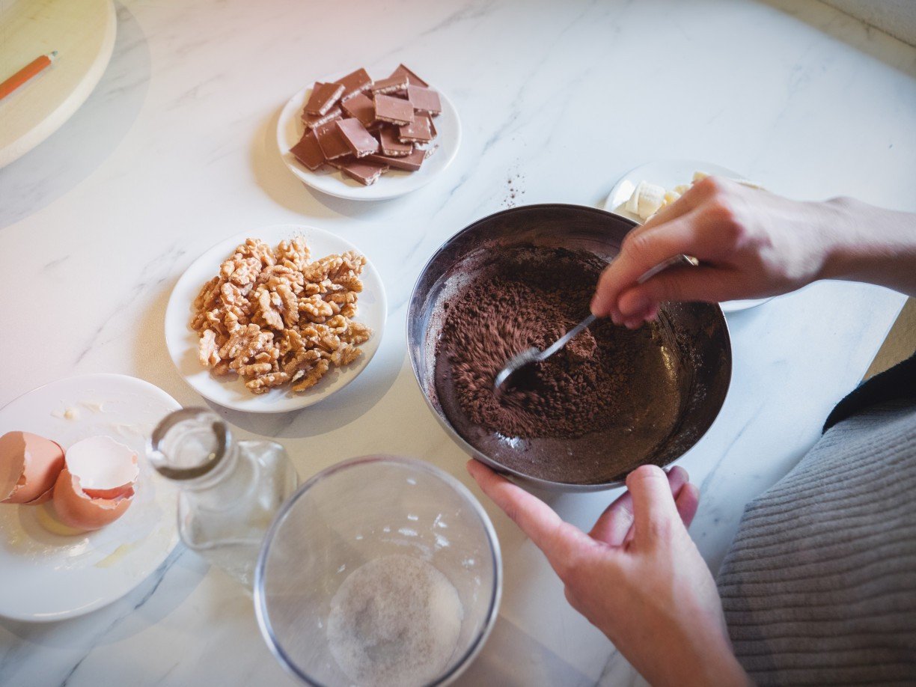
The camera is separated from the metal spoon at (577, 330) by 0.495 m.
The stainless steel mixing bowl at (572, 236) appears at a camera distance of 0.521 m.
The white ceramic plate at (233, 384) is at a depth of 0.491 m.
The camera is separated from the pile of walnut at (281, 315) by 0.514 m.
